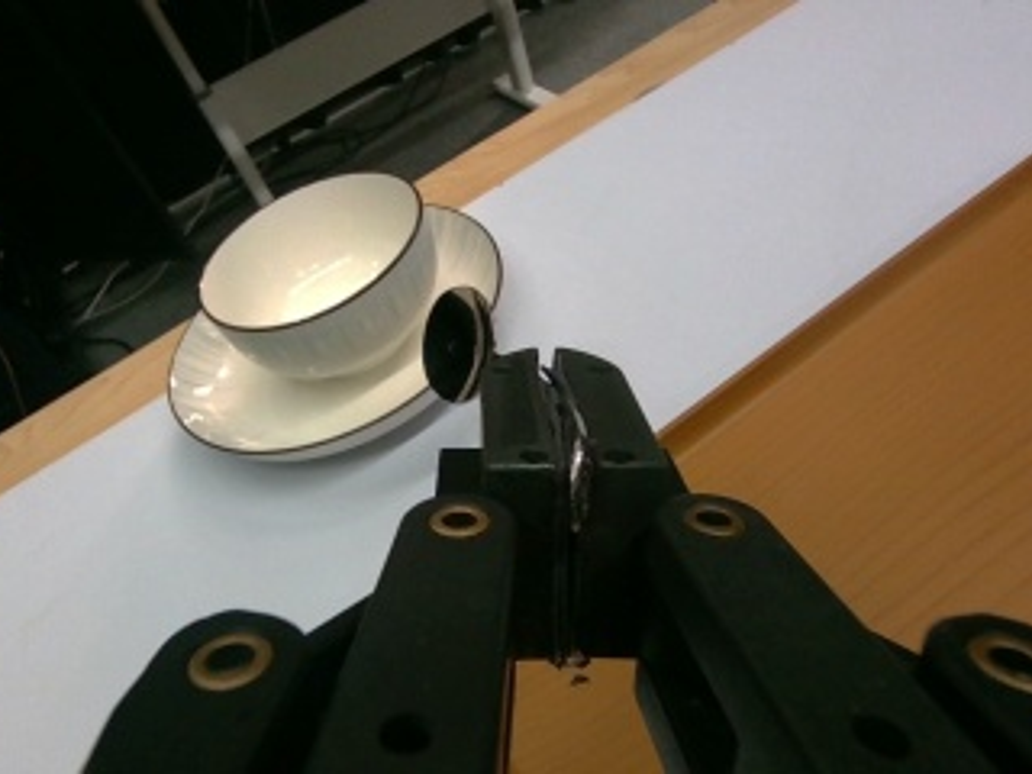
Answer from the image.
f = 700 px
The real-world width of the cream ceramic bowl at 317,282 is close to 9.9 cm.
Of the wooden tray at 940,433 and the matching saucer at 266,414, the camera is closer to the wooden tray.
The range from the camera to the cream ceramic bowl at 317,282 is 37.5 cm.
